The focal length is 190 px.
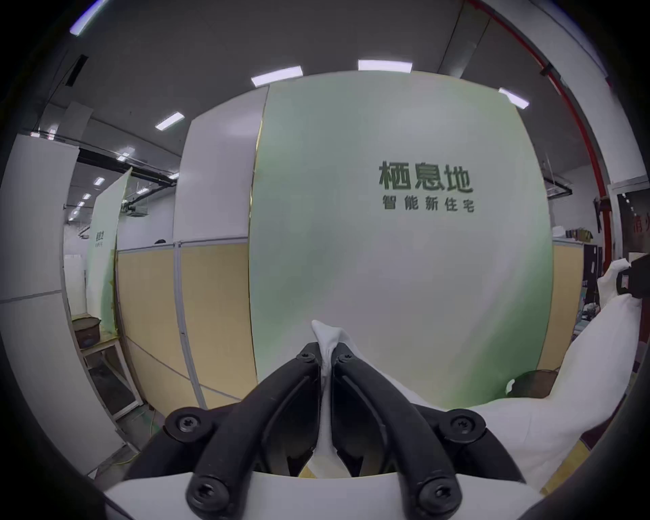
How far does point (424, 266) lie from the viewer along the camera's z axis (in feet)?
1.63

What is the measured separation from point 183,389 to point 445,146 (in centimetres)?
159.9

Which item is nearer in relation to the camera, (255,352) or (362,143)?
(362,143)

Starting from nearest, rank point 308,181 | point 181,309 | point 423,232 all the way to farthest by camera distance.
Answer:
point 423,232 → point 308,181 → point 181,309

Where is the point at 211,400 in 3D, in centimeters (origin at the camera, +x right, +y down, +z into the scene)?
(-54.6, 67.4, 65.7)

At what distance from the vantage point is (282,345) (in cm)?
57.1

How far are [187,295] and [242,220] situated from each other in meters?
0.41

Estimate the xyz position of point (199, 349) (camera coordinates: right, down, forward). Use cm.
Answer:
(-53.7, 38.0, 65.3)

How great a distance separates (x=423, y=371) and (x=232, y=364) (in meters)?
0.68

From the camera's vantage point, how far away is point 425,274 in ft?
1.62

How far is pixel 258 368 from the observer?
1.934ft

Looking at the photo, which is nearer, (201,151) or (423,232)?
(423,232)

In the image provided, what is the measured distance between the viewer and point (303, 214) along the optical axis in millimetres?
562

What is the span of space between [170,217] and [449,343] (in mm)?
6772

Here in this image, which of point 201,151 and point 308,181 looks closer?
point 308,181

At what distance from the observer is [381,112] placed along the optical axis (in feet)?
1.69

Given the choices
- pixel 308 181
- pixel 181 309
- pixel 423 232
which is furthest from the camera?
pixel 181 309

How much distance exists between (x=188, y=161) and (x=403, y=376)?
4.128ft

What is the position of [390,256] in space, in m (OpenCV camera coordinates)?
(0.181, -0.013, 0.515)

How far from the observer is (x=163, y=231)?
15.290 ft

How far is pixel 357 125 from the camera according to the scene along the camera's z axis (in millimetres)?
533

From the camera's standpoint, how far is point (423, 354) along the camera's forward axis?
19.30 inches

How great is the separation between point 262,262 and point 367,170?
0.43 meters
